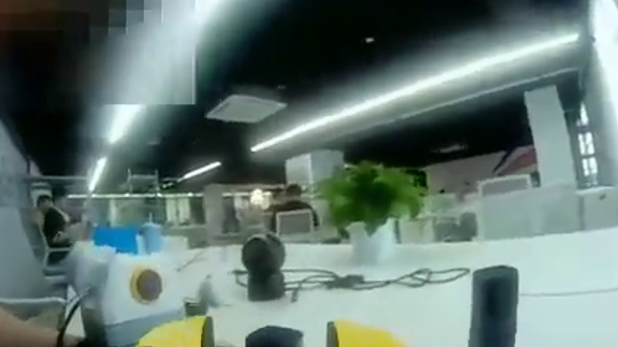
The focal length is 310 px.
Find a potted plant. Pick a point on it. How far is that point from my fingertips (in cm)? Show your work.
Where the fingertips would meet: pixel (308, 299), depth ≈ 12.8 cm
Potted plant: pixel (367, 196), depth ≈ 87.6 cm
Forward = object depth − fingertip depth = 87.6 − 12.8 = 74.8 cm
Right of the fingertips ≈ 23.5 cm
Down from the fingertips ≈ 1.3 cm
Total distance = √(forward² + right² + down²) = √(74.8² + 23.5² + 1.3²) = 78.4 cm
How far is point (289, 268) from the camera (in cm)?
93.8
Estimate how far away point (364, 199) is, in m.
0.88
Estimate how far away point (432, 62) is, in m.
3.13
